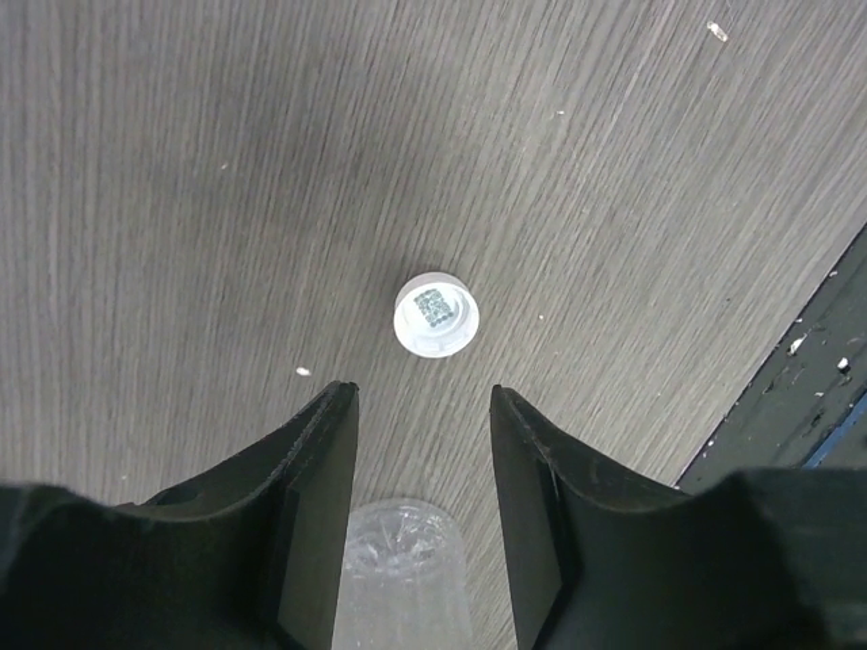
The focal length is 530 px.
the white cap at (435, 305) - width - 0.030 m.
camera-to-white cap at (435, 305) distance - 0.193 m.
